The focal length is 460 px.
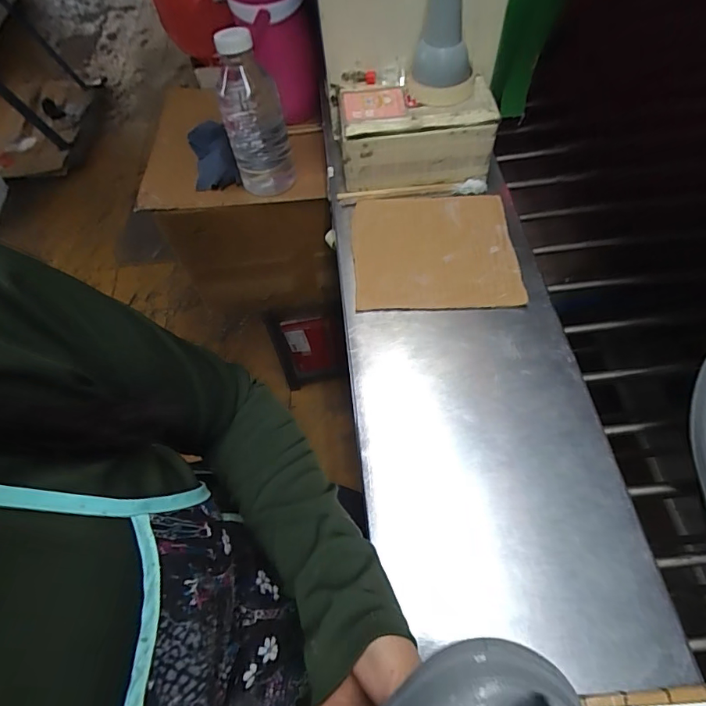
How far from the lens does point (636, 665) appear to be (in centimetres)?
34.3

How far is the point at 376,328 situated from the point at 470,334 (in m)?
0.103

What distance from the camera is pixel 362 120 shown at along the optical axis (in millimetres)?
562

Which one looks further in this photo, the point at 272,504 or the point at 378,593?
the point at 272,504

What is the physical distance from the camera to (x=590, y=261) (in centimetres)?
71.6

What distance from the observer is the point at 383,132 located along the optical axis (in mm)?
554

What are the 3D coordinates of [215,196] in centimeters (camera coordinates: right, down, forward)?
(-23.0, -26.1, 76.0)

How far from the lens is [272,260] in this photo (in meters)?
0.850

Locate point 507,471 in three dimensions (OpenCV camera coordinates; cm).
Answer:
(14.3, 11.0, 42.4)

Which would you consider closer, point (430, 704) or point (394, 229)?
point (430, 704)

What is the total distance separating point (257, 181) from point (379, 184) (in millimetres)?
230

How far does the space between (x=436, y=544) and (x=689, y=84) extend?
2.702 feet

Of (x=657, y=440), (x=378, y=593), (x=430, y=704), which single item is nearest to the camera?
(x=430, y=704)

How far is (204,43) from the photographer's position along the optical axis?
0.789 meters

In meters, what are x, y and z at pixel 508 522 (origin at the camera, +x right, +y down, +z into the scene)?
(0.137, 0.149, 0.402)

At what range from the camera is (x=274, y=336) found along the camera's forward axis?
3.821 feet

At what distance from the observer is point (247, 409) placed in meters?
0.375

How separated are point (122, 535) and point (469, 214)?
0.514 meters

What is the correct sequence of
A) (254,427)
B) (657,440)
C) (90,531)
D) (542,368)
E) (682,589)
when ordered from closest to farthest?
1. (90,531)
2. (254,427)
3. (542,368)
4. (682,589)
5. (657,440)

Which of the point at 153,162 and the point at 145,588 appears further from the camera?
the point at 153,162

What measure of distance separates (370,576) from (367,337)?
28.0 cm

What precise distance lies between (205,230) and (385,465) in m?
0.549

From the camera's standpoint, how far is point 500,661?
182 millimetres
